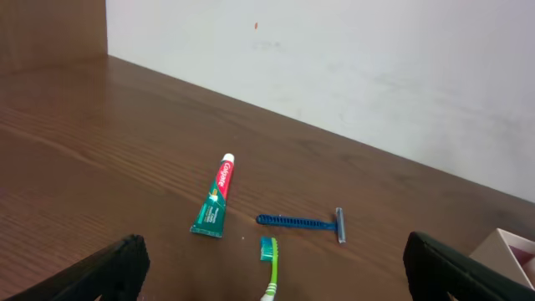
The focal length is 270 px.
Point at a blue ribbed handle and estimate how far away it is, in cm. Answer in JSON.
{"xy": [279, 221], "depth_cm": 33.6}
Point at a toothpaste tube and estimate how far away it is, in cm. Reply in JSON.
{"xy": [206, 226], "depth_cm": 29.6}
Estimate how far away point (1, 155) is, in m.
0.32
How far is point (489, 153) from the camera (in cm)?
55.9
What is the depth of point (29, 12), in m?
0.48
